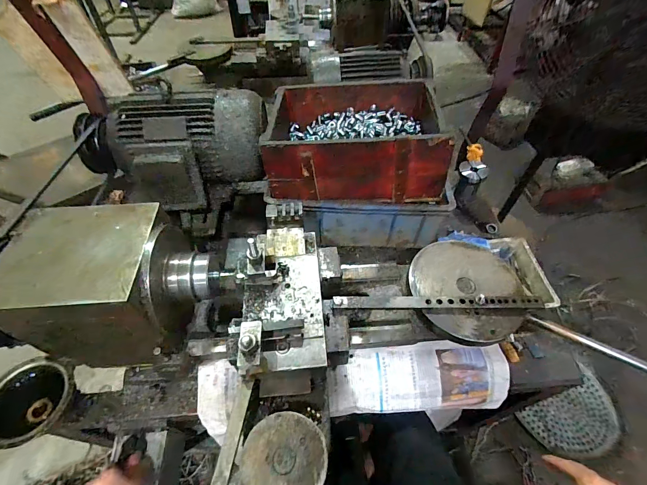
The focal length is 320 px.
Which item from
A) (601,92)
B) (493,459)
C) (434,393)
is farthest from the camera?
(601,92)

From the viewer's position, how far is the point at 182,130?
61.8 centimetres

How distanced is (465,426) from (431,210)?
92.5 cm

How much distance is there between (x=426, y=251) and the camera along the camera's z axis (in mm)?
581

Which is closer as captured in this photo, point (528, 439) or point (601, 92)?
point (528, 439)

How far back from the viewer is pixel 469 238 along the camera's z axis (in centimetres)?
71.0

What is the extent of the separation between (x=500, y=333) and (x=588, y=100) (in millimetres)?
2127

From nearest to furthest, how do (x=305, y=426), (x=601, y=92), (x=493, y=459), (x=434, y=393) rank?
(x=305, y=426), (x=434, y=393), (x=493, y=459), (x=601, y=92)

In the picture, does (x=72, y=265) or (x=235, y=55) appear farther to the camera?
(x=235, y=55)

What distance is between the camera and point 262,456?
0.38 meters

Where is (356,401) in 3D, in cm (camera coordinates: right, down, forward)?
(5.6, 27.4, 55.6)

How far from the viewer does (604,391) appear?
1.23 meters

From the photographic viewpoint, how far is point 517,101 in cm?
218.3

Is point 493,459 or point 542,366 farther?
point 493,459

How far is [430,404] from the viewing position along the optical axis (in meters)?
0.56

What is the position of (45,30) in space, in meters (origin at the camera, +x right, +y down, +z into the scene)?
(-0.581, -0.444, 0.674)

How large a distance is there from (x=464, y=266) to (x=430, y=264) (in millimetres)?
61

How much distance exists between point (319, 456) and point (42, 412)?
1.579ft

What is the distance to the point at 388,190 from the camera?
651mm

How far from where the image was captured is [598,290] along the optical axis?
147.8cm

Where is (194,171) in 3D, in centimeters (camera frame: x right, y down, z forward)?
(-24.8, -13.5, 61.8)

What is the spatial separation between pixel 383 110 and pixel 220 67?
770 mm

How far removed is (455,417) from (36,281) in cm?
80.8
